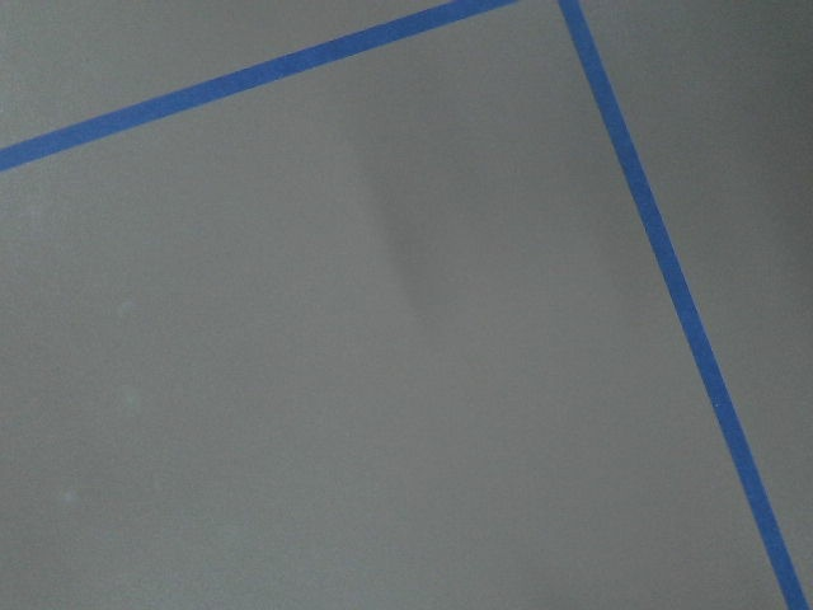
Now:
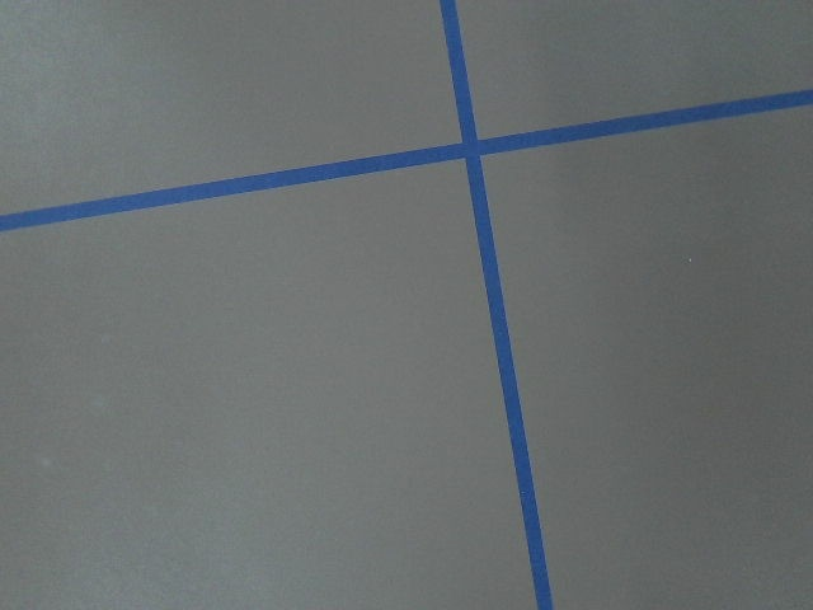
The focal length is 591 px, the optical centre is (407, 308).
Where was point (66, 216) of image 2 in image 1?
[40, 154]
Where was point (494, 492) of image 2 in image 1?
[678, 411]
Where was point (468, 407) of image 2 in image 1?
[621, 306]
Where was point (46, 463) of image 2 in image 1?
[69, 497]
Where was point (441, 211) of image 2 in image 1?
[534, 62]
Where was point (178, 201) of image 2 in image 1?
[189, 107]
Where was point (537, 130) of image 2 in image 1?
out of view
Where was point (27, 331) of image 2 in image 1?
[11, 319]
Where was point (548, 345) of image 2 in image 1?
[703, 207]
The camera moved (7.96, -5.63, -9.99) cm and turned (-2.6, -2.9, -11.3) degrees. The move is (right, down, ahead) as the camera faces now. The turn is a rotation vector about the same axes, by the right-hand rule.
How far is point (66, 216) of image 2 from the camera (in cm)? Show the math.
In image 1: (40, 154)
Lens distortion: small
Corrected for the turn = (40, 154) rotated by (2.6, 2.9, 11.3) degrees = (114, 64)
Parallax in y = 64 − 216 = -152 px
Pixels from centre = 64 − 308 = -244 px
Depth = (focal length × move down − pixels from centre × move ahead) / parallax = (591 × (-5.63) − (-244) × (-9.99)) / (-152) = (-3327.33 − 2437.56) / (-152) = -5764.89 / (-152) = 37.9 cm
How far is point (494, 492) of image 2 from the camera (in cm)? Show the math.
In image 1: (678, 411)
Lens distortion: small
Corrected for the turn = (678, 411) rotated by (2.6, 2.9, 11.3) degrees = (689, 441)
Parallax in x = 689 − 494 = 195 px
Pixels from centre = 689 − 407 = 282 px
Depth = (focal length × move right − pixels from centre × move ahead) / parallax = (591 × 7.96 − 282 × (-9.99)) / 195 = (4704.36 − (-2817.18)) / 195 = 7521.54 / 195 = 38.6 cm
